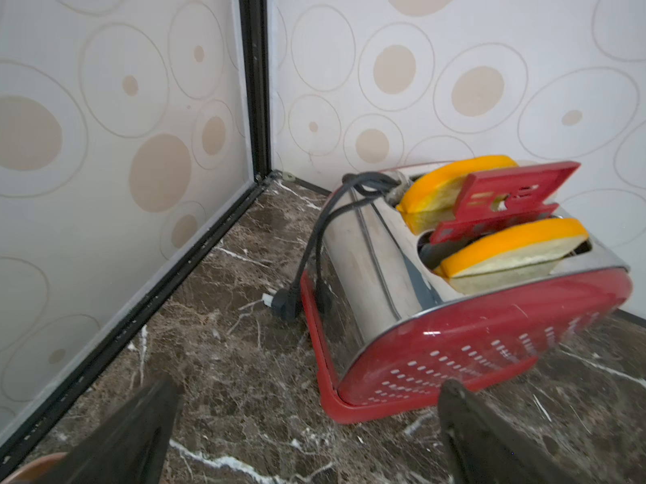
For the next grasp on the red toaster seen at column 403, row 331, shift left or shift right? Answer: Right.
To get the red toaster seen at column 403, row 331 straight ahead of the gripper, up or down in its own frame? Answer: Down.
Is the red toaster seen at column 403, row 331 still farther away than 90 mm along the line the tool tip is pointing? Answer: No.
